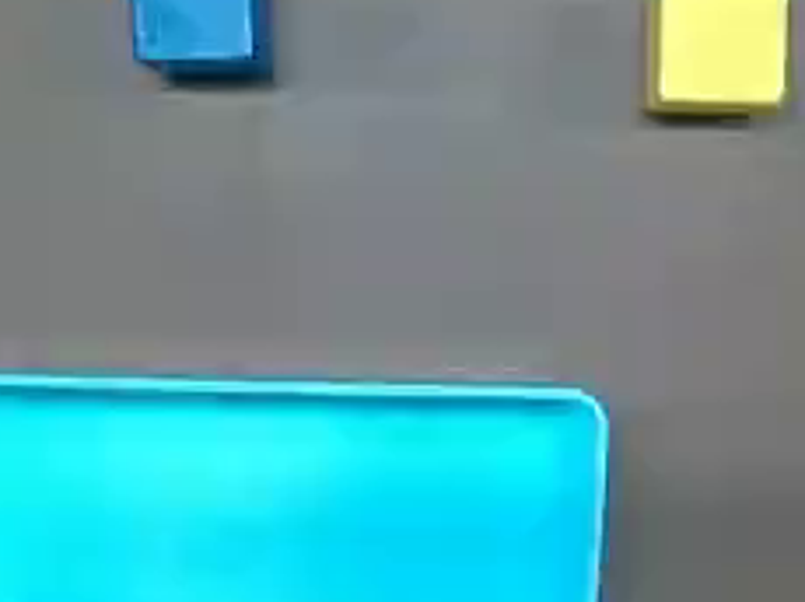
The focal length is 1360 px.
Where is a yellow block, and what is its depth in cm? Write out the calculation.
Location: (715, 22)
Opposite edges: (652, 45), (785, 45)
Size in pixels = 785 − 652 = 133 px
Actual size ≈ 5.2 cm
Distance = focal length × actual size / size in pixels = 1360 × 5.2 / 133 = 53.2 cm
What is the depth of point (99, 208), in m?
0.59
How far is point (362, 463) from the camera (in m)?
0.60
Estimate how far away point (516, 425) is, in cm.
59.9
